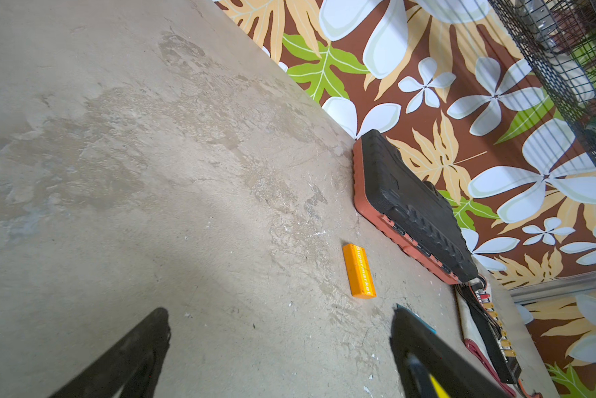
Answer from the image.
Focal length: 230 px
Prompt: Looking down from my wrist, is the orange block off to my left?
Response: nope

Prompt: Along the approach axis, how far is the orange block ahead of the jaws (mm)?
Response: 140 mm

